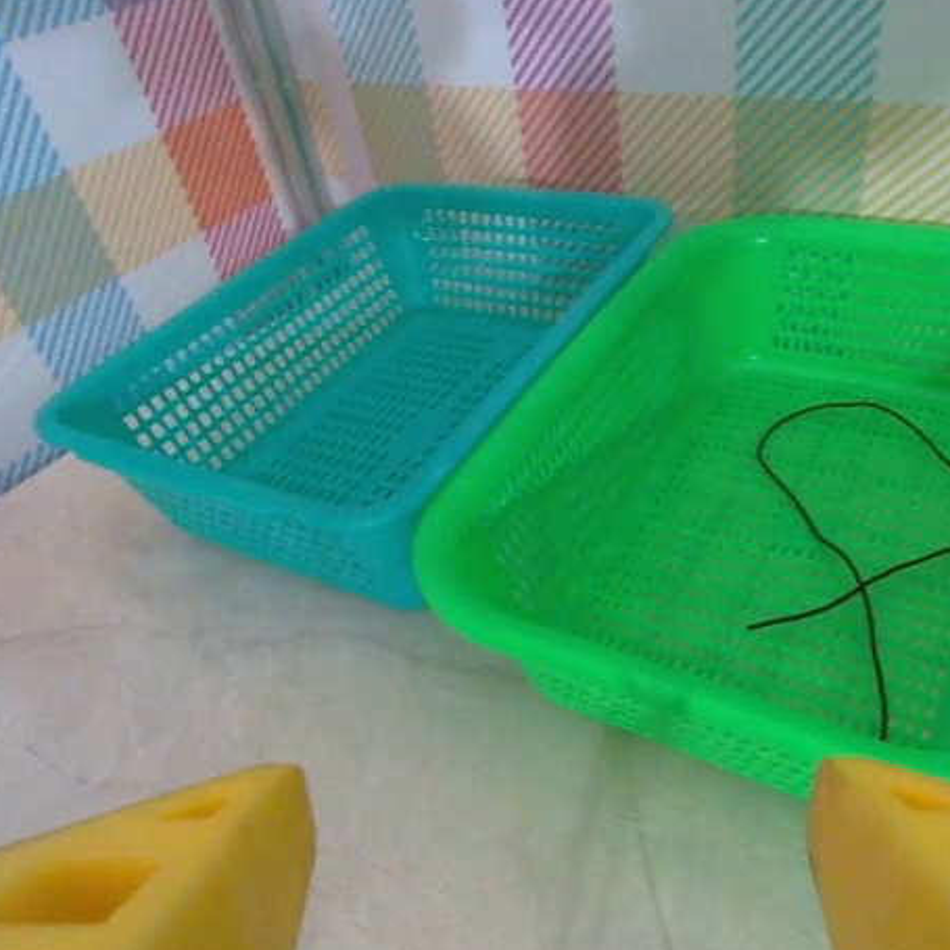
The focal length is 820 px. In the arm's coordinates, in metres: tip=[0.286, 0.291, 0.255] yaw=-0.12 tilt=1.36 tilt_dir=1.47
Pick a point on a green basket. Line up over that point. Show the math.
Green basket: pixel (535, 598)
Where the gripper would land: below the picture
Error right in the picture ≈ -0.035 m
Error up in the picture ≈ 0.241 m
Picture right, in the arm's axes = (cos(yaw), sin(yaw)) = (cos(-0.12), sin(-0.12)) = (0.993, -0.120)
Picture up, in the arm's axes = (-sin(yaw), cos(yaw)) = (0.120, 0.993)
Move = error right × picture right + error up × picture up = -0.035 × (0.993, -0.120) + 0.241 × (0.120, 0.993) = (-0.006, 0.244) m
New position = tip + move = (0.286, 0.291) + (-0.006, 0.244) = (0.280, 0.535) m
Length of the move = √((-0.006)² + 0.244²) = 0.244 m
Lined up before the move (within 0.02 m)? 0.244 ≥ 0.02, so no
